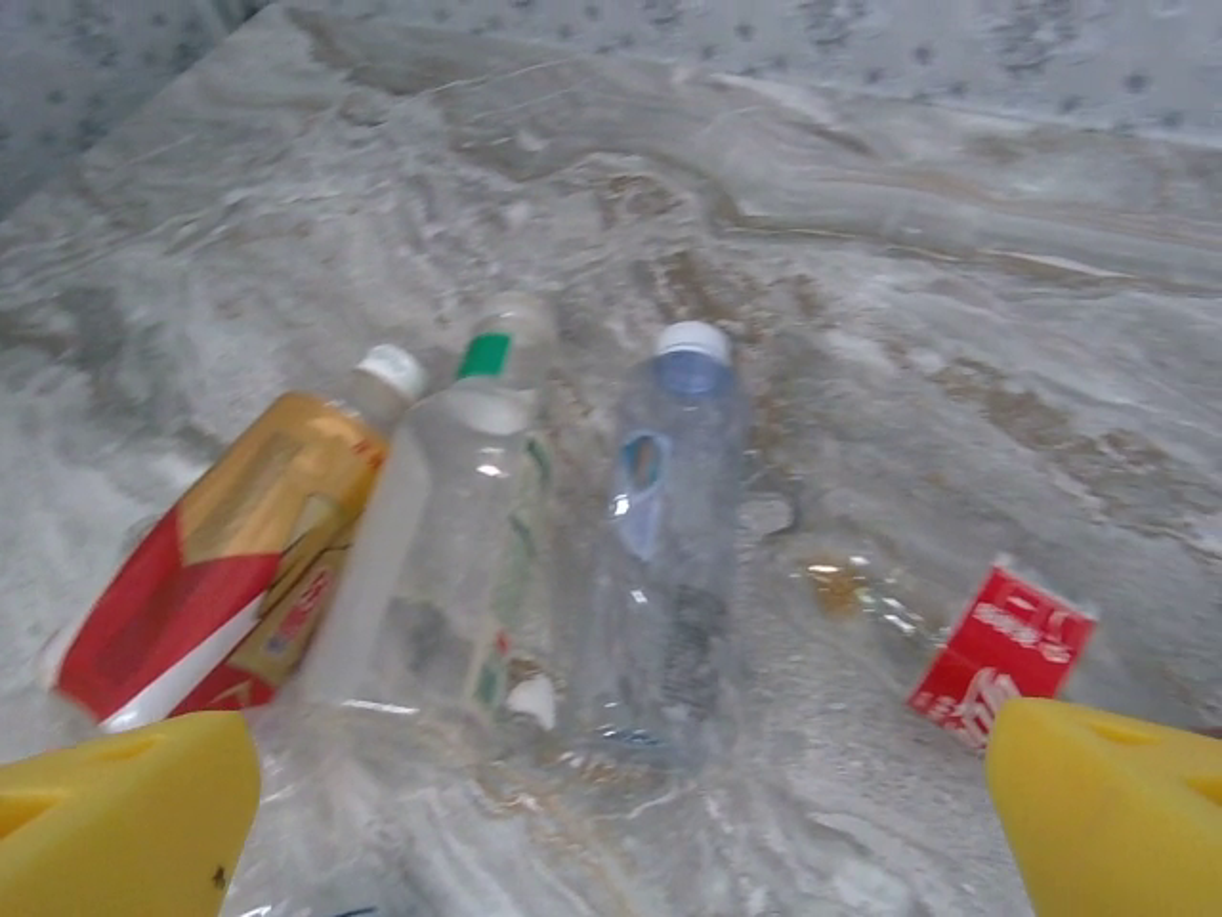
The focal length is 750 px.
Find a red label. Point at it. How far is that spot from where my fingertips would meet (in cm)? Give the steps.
Where the fingertips would meet: at (622, 741), depth ~ 9.3 cm
Red label: at (1016, 644), depth ~ 21.6 cm
Forward = object depth - fingertip depth = 21.6 - 9.3 = 12.3 cm
Right of the fingertips ~ 11.7 cm
Down from the fingertips ~ 1.9 cm
Total distance = sqrt(forward**2 + right**2 + down**2) = sqrt(12.3**2 + 11.7**2 + 1.9**2) = 17.1 cm
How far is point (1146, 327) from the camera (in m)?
0.342
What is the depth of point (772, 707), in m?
0.276
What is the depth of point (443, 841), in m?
0.267
